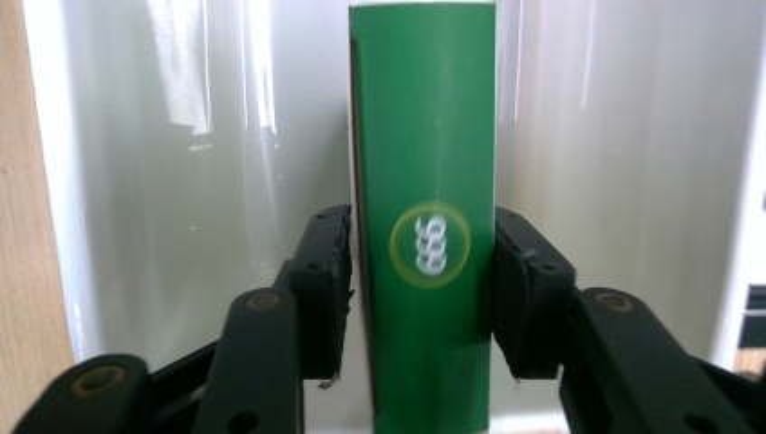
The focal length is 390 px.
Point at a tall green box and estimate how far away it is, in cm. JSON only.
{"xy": [403, 214], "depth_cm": 7.8}
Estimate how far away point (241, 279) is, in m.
0.22
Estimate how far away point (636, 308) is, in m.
0.07
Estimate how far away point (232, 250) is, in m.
0.22
